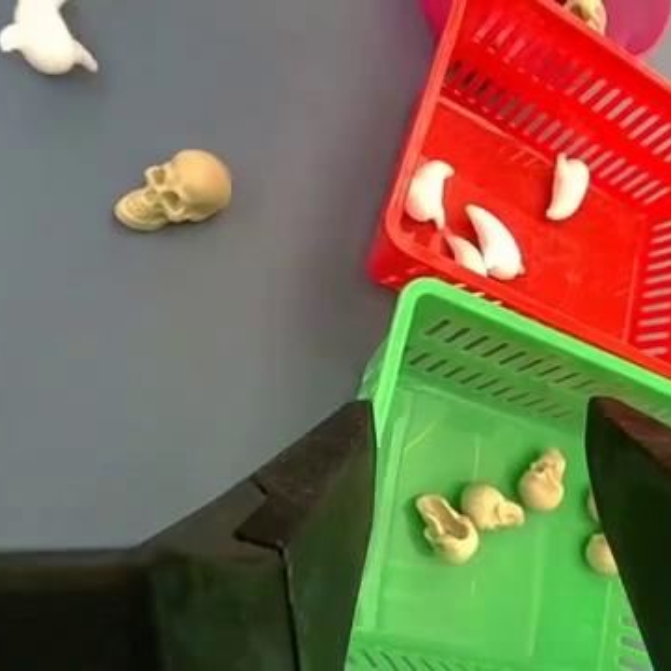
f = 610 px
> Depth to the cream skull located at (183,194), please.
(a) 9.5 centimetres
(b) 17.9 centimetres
b
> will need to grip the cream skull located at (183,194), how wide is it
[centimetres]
1.8 centimetres
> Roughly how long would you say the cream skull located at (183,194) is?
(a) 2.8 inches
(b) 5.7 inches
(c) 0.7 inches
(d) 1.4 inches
d
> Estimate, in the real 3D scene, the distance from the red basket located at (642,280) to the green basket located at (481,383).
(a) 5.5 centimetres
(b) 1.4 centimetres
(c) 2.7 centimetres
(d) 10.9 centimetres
d
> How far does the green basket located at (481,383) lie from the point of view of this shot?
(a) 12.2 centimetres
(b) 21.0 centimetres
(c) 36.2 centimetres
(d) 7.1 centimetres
b
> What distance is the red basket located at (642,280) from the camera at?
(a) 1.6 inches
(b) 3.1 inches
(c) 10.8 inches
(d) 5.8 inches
c
